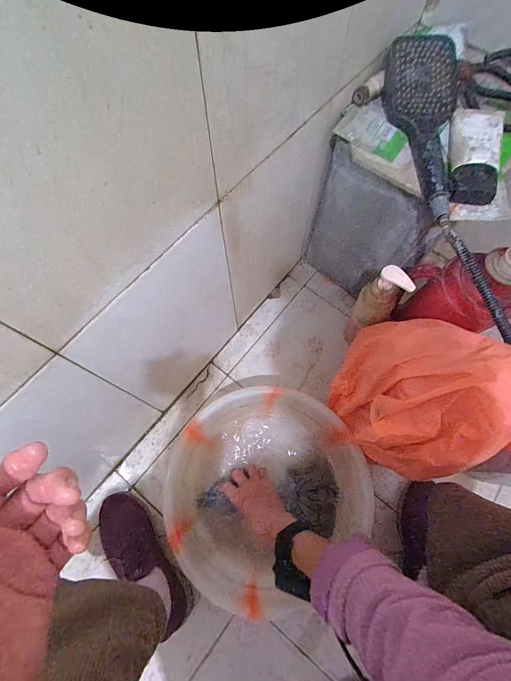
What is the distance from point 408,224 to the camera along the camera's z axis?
529 mm

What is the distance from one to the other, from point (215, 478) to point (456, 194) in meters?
0.611

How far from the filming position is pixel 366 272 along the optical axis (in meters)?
0.690

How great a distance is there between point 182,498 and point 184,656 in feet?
0.840

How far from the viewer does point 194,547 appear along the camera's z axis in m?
0.547

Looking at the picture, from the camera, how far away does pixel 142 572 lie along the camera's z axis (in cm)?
52.4

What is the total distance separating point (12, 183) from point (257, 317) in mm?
587

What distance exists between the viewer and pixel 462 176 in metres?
0.437

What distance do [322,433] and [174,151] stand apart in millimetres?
527

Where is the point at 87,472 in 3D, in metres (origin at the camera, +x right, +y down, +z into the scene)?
(-0.316, 0.249, 0.615)

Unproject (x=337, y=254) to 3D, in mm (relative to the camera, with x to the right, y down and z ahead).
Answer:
(181, -190, 722)

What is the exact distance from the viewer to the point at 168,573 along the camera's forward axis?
53.3 centimetres

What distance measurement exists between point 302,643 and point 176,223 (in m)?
0.700

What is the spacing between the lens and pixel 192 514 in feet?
1.891

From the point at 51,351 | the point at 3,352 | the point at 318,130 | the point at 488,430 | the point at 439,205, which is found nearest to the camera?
the point at 3,352

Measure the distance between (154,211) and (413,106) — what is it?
41.6 cm

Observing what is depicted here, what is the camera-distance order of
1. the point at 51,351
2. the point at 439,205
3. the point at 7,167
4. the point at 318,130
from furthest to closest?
the point at 318,130
the point at 439,205
the point at 51,351
the point at 7,167

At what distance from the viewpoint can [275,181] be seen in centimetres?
48.7

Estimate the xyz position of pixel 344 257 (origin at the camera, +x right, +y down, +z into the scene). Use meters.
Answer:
(0.195, -0.181, 0.710)

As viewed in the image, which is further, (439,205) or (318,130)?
(318,130)

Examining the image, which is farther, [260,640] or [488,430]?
[260,640]

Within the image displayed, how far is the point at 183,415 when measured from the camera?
683 millimetres

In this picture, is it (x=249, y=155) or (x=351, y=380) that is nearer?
(x=249, y=155)
